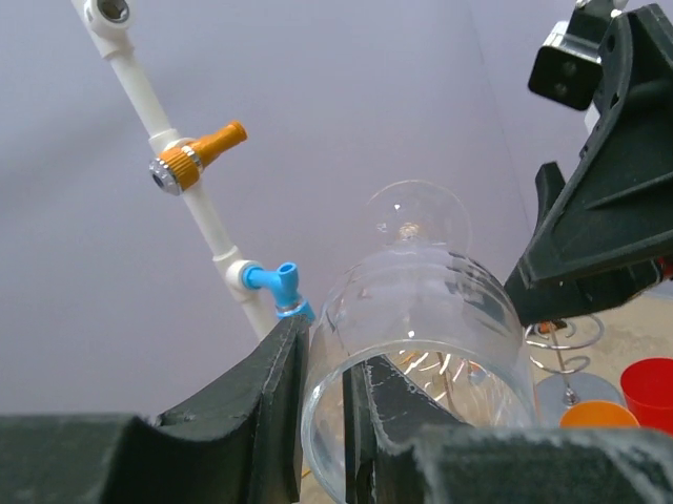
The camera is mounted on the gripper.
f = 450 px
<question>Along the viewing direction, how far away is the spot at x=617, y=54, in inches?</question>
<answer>7.4 in.</answer>
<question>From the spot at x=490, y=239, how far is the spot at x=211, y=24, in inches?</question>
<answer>28.9 in.</answer>
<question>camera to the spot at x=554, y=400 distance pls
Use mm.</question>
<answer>724 mm.</answer>
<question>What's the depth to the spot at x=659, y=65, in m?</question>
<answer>0.179 m.</answer>
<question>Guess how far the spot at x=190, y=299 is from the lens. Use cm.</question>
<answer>73.1 cm.</answer>
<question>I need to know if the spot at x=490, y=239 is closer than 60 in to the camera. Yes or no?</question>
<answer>Yes.</answer>
